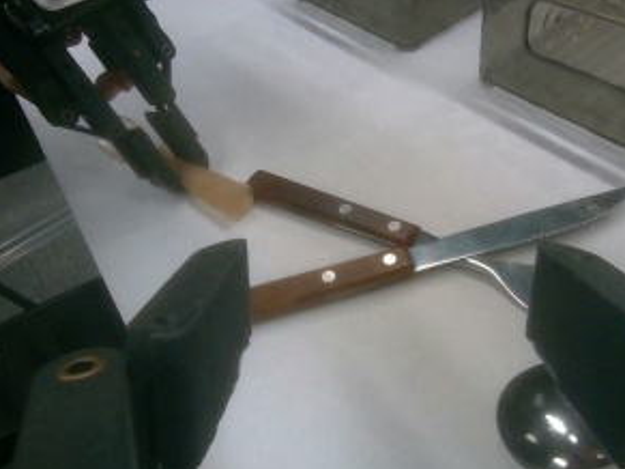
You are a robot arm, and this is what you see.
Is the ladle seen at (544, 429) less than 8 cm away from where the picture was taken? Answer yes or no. No
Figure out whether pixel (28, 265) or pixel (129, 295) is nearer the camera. Pixel (129, 295)
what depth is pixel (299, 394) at 18.3 cm
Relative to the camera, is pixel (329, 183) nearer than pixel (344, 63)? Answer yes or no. Yes
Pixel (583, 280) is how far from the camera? 7.7 cm
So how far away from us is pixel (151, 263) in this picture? 24.4 cm
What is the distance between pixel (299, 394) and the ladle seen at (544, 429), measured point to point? 8.9 cm
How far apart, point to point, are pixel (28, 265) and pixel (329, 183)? 119.8 cm
